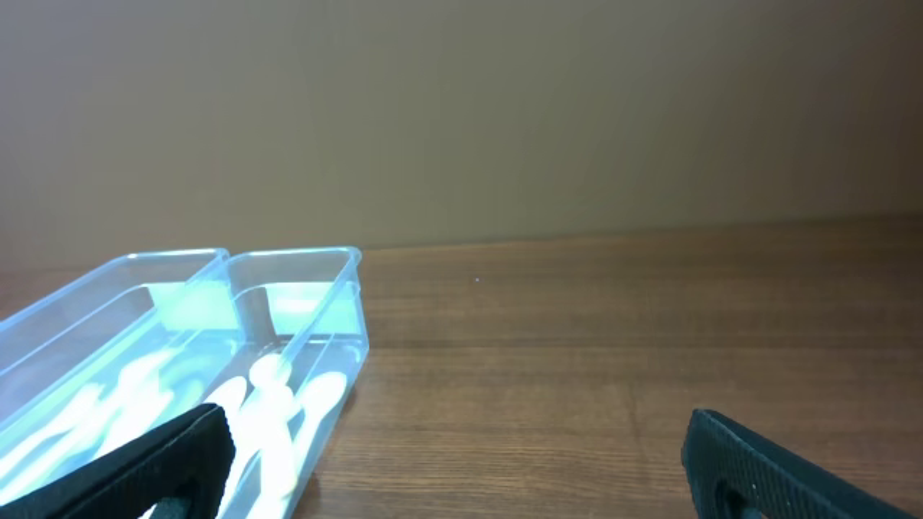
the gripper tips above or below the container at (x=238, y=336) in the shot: below
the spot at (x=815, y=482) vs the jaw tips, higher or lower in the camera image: lower
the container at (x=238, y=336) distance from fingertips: 0.438 metres
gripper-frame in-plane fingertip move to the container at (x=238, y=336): 0.223 metres left, 0.196 metres down
